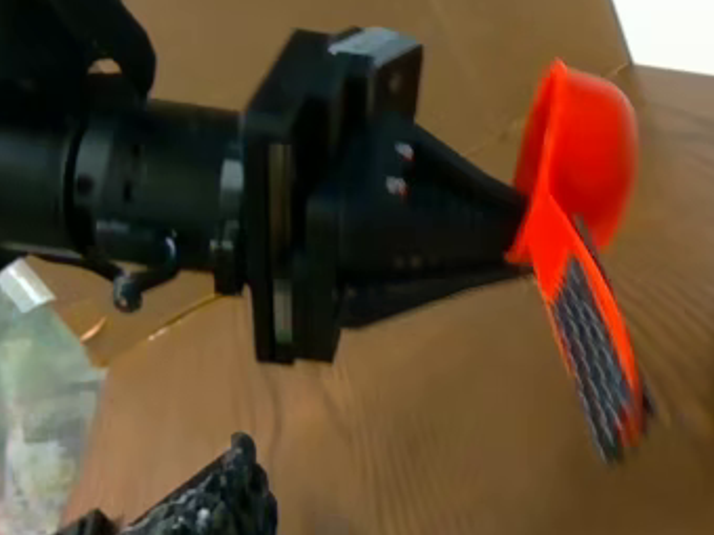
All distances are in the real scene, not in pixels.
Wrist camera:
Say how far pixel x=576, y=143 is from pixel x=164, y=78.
73.7 centimetres.
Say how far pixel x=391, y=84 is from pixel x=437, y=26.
65.8 centimetres.
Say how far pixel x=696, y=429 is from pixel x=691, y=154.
34.7 centimetres.
